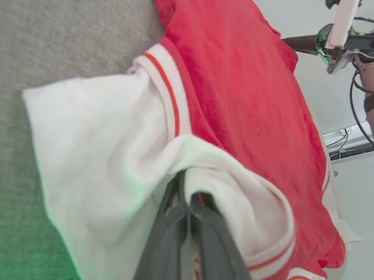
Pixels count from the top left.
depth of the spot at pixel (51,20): 9cm
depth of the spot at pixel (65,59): 9cm
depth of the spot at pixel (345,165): 116cm
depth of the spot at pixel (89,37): 10cm
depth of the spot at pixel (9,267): 7cm
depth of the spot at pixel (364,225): 102cm
